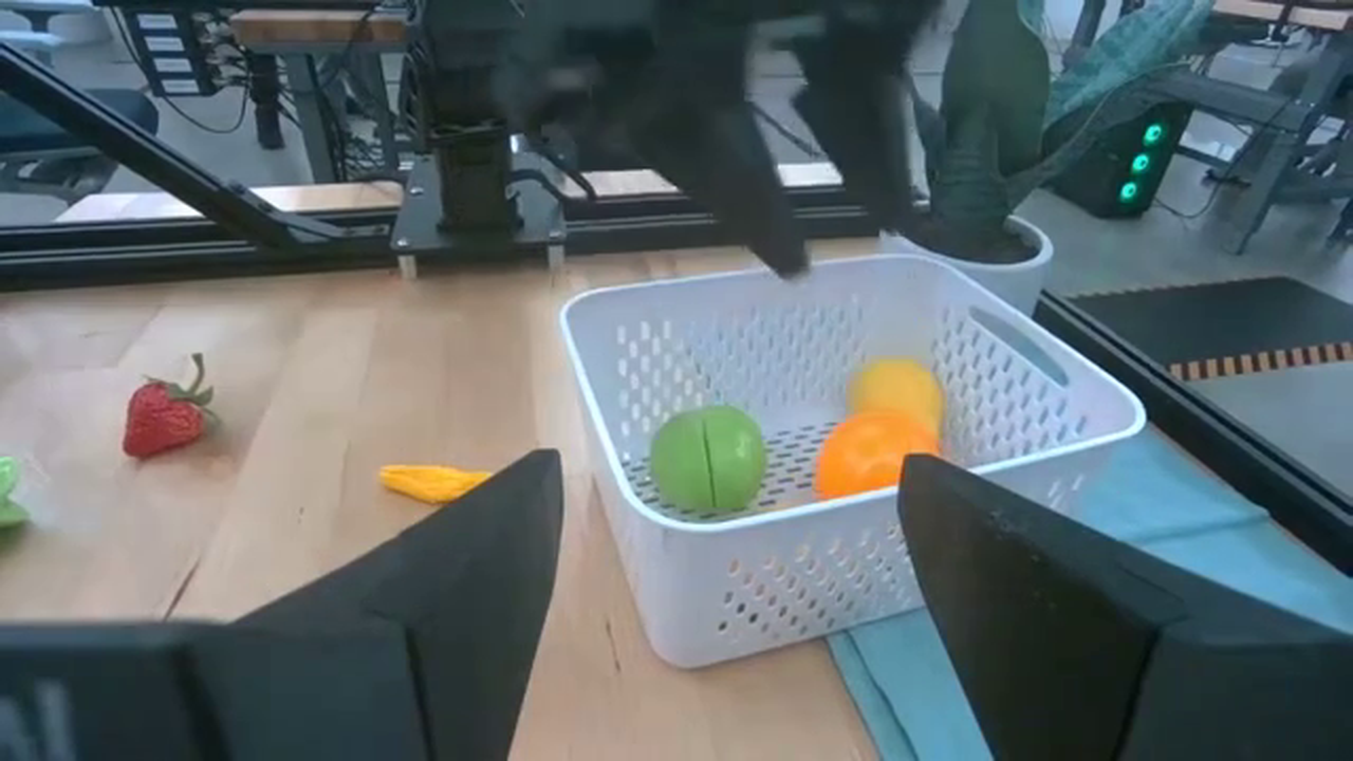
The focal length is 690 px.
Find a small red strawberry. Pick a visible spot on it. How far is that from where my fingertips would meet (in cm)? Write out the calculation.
Where the fingertips would meet: at (741, 490), depth ≈ 10.9 cm
Small red strawberry: at (172, 419), depth ≈ 33.0 cm
Forward = object depth - fingertip depth = 33.0 - 10.9 = 22.1 cm
Right of the fingertips ≈ -25.3 cm
Down from the fingertips ≈ 0.4 cm
Straight-line distance = √(forward² + right² + down²) = √(22.1² + (-25.3)² + 0.4²) = 33.6 cm
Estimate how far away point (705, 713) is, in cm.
23.9
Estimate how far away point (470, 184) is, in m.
0.498
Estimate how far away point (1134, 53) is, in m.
0.334
